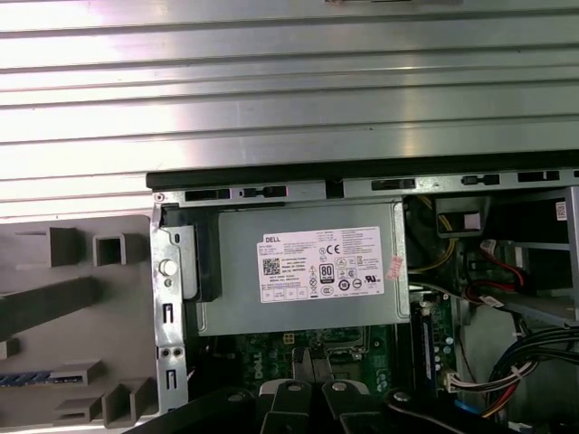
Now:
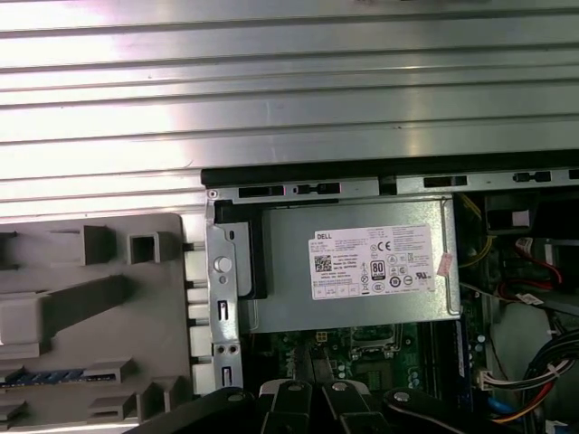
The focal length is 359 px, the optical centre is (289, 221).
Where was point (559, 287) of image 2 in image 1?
[521, 290]
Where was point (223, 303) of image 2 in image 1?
[168, 306]
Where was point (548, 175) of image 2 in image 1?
[497, 178]
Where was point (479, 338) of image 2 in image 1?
[448, 340]
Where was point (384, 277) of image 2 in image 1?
[332, 280]
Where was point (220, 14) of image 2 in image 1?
[190, 16]
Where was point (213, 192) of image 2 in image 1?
[160, 195]
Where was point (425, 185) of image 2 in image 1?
[373, 188]
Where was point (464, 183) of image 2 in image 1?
[412, 185]
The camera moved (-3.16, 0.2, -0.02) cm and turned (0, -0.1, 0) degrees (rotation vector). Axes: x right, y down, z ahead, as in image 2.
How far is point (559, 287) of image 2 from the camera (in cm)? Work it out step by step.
In image 1: (521, 290)
Lens distortion: small
Corrected for the turn = (521, 290) rotated by (0, 0.1, 0) degrees = (522, 290)
Shift in x = 522 − 559 = -37 px
Pixels from centre = 522 − 289 = 233 px
Depth = (focal length × move right − pixels from centre × move ahead) ÷ shift = (359 × (-3.16) − 233 × (-0.02)) ÷ (-37) = (-1134.44 − (-4.66)) ÷ (-37) = -1129.78 ÷ (-37) = 30.5 cm
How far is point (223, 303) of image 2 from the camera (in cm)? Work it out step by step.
In image 1: (168, 306)
Lens distortion: small
Corrected for the turn = (168, 306) rotated by (0, 0.1, 0) degrees = (169, 306)
Shift in x = 169 − 223 = -54 px
Pixels from centre = 169 − 289 = -120 px
Depth = (focal length × move right − pixels from centre × move ahead) ÷ shift = (359 × (-3.16) − (-120) × (-0.02)) ÷ (-54) = (-1134.44 − 2.4) ÷ (-54) = -1136.84 ÷ (-54) = 21.1 cm
